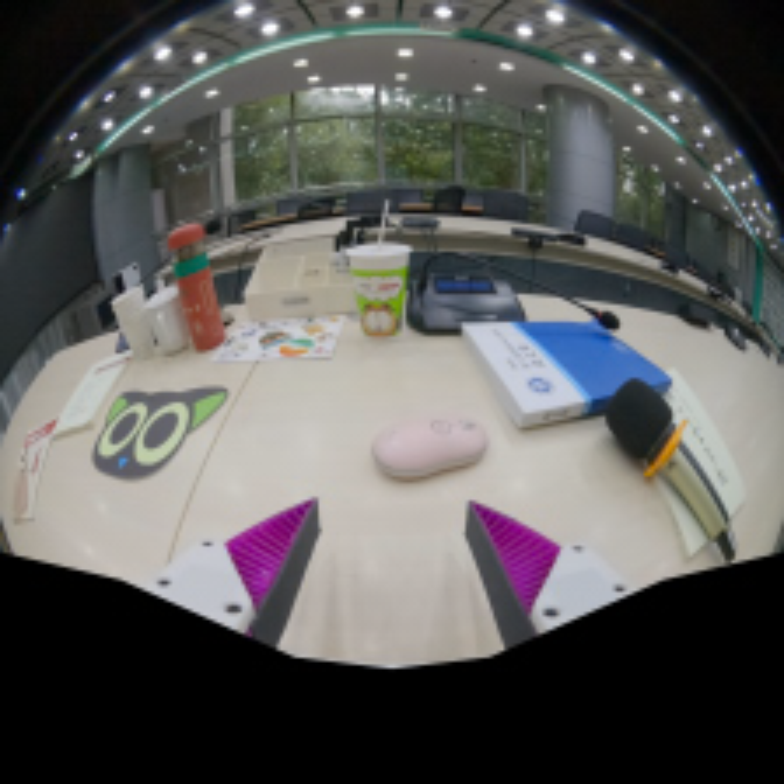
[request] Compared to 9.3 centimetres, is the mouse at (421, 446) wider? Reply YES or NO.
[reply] NO
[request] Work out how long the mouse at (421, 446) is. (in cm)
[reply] 9.9
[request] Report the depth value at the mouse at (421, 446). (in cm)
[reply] 25.2
